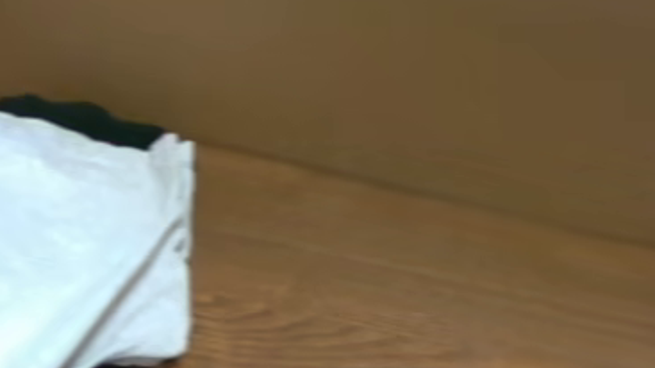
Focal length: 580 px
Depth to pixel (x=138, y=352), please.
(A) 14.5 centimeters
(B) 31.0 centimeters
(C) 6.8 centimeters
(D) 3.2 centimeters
(B)
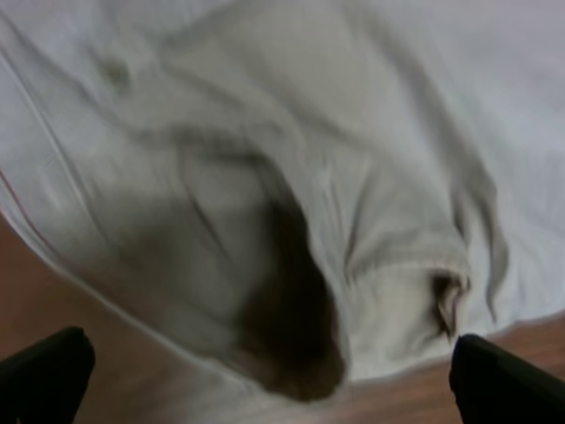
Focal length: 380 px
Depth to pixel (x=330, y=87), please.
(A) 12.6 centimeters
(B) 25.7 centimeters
(B)
